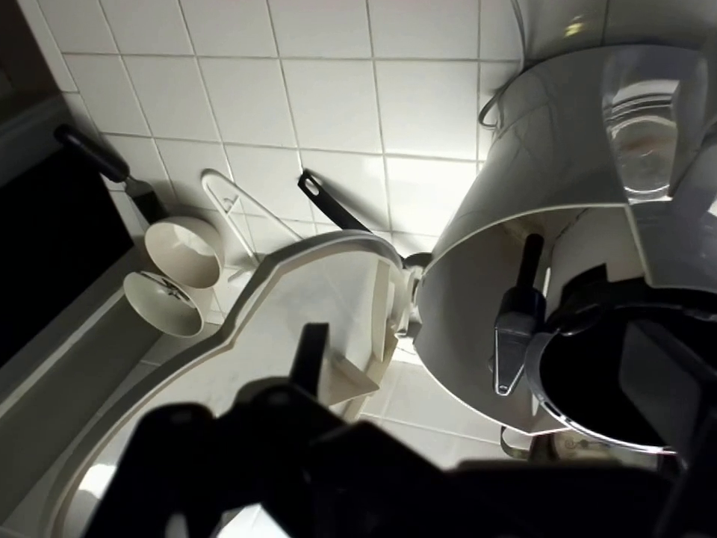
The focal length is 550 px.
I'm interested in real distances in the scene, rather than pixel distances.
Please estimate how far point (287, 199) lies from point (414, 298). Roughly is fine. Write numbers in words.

four hundred fourteen millimetres

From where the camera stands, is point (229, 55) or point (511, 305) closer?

point (511, 305)

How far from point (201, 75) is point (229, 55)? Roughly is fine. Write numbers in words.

fifty-four millimetres

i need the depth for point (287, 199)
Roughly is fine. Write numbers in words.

seven hundred forty-two millimetres

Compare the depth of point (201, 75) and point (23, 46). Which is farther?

point (23, 46)

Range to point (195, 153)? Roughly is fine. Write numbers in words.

seven hundred forty-nine millimetres

